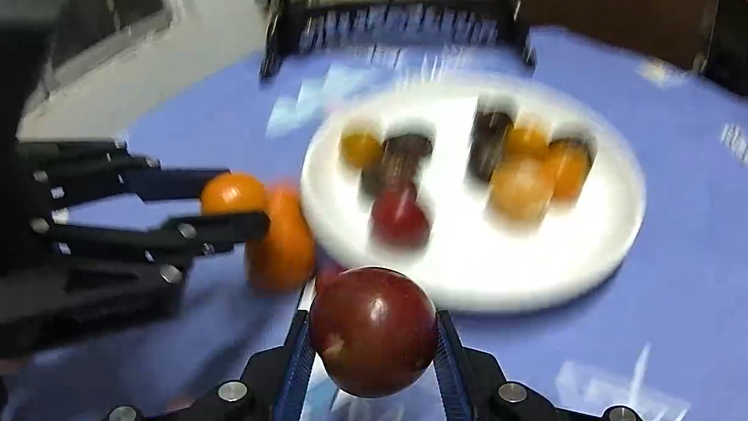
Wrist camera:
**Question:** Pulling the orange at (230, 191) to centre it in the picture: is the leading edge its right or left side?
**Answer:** right

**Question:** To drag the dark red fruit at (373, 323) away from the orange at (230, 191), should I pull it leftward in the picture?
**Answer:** no

